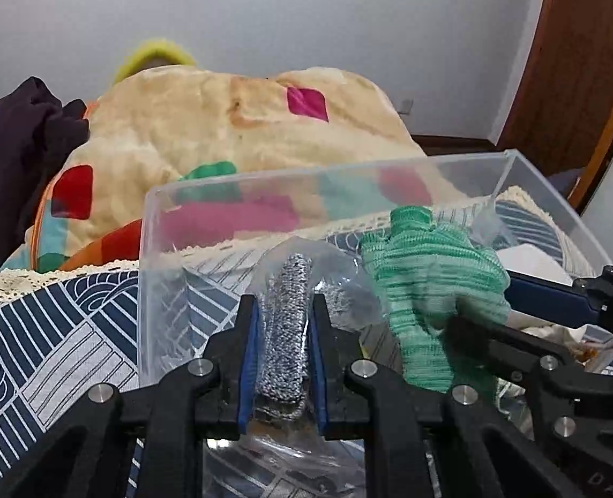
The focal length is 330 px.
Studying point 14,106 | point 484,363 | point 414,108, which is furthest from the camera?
point 414,108

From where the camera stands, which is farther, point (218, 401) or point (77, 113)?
point (77, 113)

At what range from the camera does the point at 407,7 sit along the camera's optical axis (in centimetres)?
121.6

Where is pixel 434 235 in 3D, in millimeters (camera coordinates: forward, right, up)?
(143, 59, 6)

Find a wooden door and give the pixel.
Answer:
(608, 37)

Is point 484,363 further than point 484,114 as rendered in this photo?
No

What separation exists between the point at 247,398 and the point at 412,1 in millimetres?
1737

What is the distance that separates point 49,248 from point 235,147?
1.068ft

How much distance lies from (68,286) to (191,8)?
1.264m

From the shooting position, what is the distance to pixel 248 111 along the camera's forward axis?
1.802 ft

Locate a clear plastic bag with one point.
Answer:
[286,332]

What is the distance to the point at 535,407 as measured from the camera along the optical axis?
0.073m

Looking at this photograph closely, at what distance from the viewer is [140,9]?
89.1 centimetres

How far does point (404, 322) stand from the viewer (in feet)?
0.437

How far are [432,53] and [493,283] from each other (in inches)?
70.36

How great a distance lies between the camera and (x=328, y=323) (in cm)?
10.2

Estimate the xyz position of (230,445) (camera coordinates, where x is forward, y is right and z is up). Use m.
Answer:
(0.142, -0.037, -0.100)

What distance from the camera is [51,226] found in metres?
0.373

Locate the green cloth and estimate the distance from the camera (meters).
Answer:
[436, 284], 0.129 meters

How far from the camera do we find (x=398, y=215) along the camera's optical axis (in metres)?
0.161

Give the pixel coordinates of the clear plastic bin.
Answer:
(340, 182)
